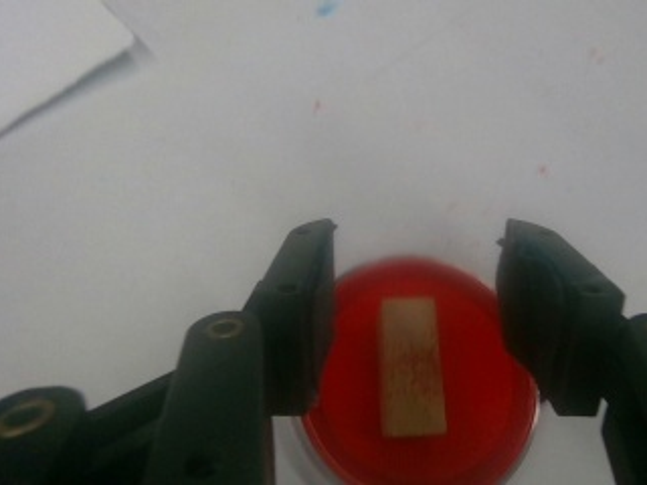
Please check if the tan stamp block at (x=413, y=366)'s width goes beyond 3 centimeters.
nope
Need the tan stamp block at (x=413, y=366)'s length. In centimetres, please.
about 3.5 centimeters
So how far away from us is the tan stamp block at (x=413, y=366) in this picture (centimetres)?
about 11.3 centimeters
